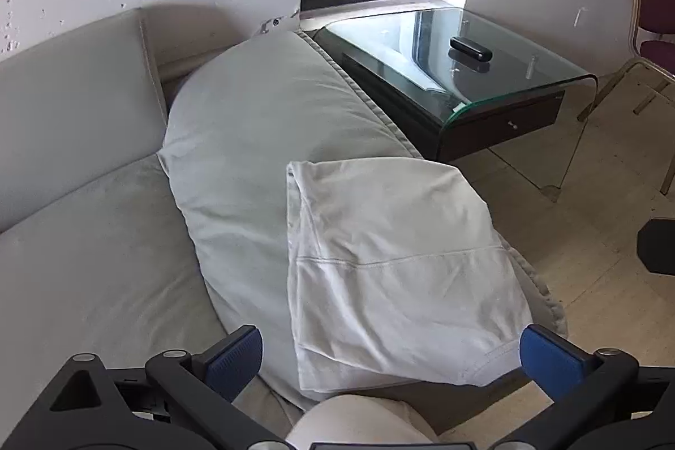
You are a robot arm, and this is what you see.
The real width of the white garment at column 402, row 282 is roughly 23cm.
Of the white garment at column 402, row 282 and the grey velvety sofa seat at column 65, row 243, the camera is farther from the grey velvety sofa seat.
